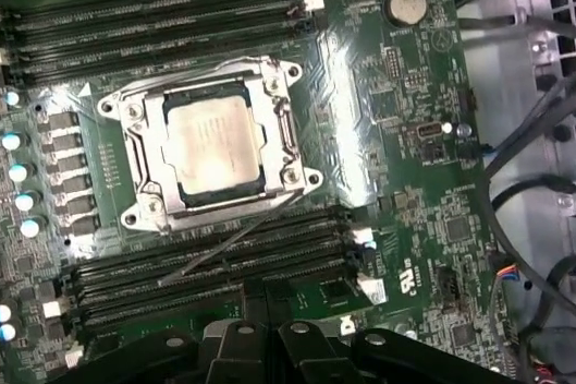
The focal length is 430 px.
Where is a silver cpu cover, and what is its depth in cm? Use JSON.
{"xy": [215, 156], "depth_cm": 20.8}
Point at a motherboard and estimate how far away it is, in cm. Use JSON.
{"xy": [133, 153], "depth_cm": 20.7}
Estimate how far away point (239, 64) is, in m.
0.21
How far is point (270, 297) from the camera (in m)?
0.14
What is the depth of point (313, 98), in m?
0.22
